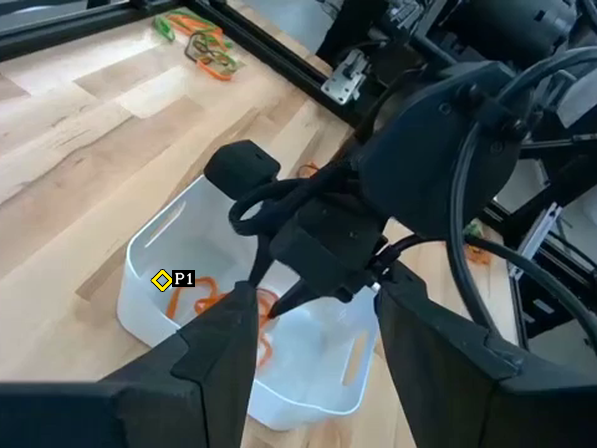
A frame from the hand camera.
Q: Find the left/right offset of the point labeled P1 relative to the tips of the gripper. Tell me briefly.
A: Estimate: 11.8 cm to the left.
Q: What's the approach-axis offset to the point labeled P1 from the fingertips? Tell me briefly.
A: 22.1 cm ahead.
